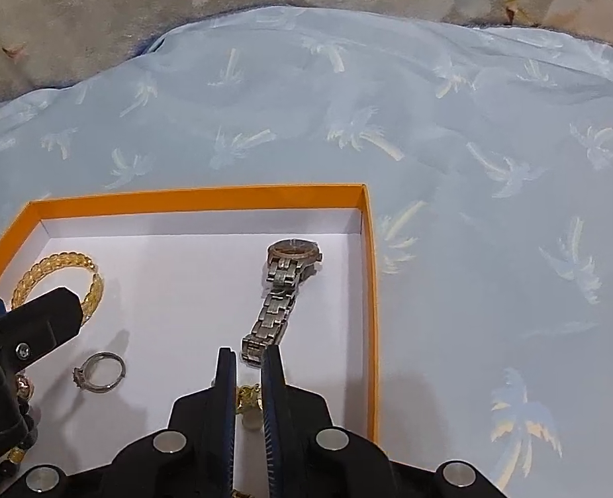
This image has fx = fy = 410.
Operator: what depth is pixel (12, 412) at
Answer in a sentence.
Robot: From the viewpoint of this photo, pixel (12, 412) is 0.068 m away.
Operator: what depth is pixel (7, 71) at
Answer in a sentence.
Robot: From the viewpoint of this photo, pixel (7, 71) is 0.382 m away.
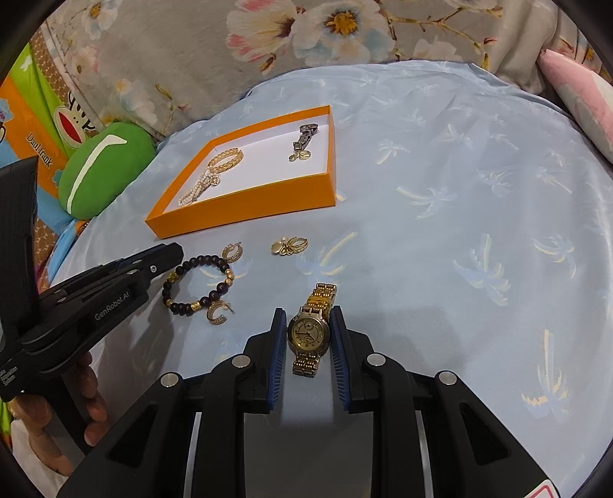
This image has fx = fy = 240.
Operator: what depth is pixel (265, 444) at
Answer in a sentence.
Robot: From the viewpoint of this photo, pixel (265, 444) is 0.092 m away.
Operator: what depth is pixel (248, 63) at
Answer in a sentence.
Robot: From the viewpoint of this photo, pixel (248, 63) is 0.408 m away.
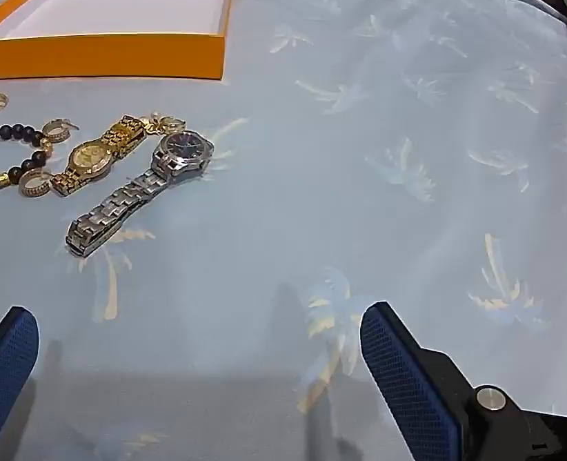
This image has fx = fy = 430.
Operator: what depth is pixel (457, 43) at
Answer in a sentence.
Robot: From the viewpoint of this photo, pixel (457, 43) is 0.384 m away.
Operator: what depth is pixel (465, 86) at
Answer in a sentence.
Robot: From the viewpoint of this photo, pixel (465, 86) is 0.315 m away.
